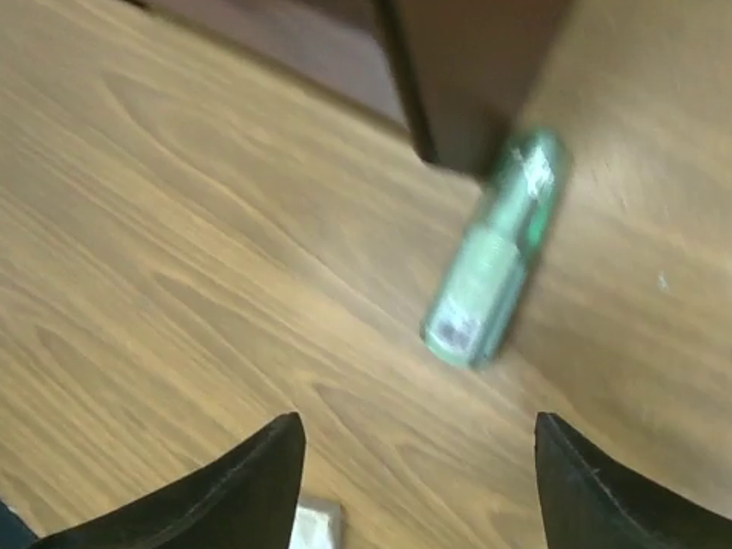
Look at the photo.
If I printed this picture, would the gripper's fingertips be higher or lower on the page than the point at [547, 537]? higher
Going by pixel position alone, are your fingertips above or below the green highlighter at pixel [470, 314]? below
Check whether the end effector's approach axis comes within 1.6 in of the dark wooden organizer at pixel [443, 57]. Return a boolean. false
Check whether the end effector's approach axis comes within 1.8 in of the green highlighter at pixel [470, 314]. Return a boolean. true
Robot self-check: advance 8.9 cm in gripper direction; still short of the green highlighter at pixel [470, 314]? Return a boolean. false
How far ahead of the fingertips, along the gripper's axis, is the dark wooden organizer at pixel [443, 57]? 6.5 cm
